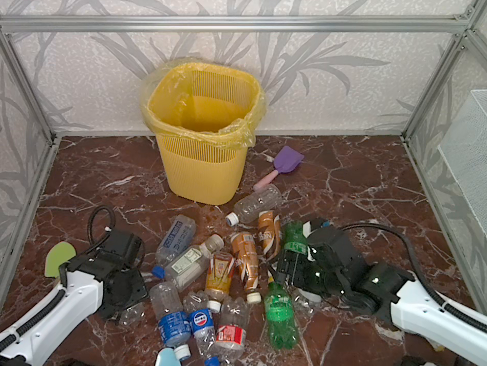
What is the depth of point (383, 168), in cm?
116.1
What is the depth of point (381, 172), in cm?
114.6
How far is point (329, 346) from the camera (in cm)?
82.6
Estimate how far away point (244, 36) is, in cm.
103.1
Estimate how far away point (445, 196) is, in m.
1.111
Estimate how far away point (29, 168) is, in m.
1.181
